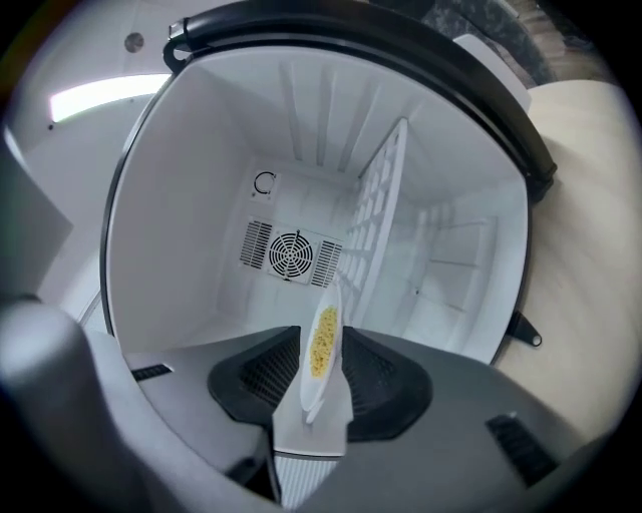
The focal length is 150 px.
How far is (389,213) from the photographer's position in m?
0.12

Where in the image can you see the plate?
[324, 345]

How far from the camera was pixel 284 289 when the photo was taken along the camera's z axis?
0.29m

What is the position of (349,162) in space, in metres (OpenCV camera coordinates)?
(0.046, -0.151, 0.222)

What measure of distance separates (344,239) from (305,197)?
0.11 metres

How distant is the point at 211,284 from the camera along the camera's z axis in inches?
9.94

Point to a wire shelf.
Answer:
[377,216]

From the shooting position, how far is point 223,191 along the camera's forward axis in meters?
0.22

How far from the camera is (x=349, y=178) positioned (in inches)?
10.60

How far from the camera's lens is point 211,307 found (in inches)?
10.05

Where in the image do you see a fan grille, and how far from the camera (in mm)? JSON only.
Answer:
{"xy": [292, 252], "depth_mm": 277}

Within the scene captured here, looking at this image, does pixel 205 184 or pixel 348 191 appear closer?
pixel 205 184

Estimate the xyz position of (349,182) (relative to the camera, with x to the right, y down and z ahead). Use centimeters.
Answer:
(5.6, -14.2, 27.5)

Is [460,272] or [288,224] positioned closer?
[460,272]

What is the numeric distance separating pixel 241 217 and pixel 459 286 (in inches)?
15.45

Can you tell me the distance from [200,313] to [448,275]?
0.43 m

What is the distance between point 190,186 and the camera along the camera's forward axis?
0.15 m

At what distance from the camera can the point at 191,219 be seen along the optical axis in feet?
0.56

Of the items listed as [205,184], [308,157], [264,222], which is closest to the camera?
[205,184]

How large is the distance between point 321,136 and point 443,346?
0.35m
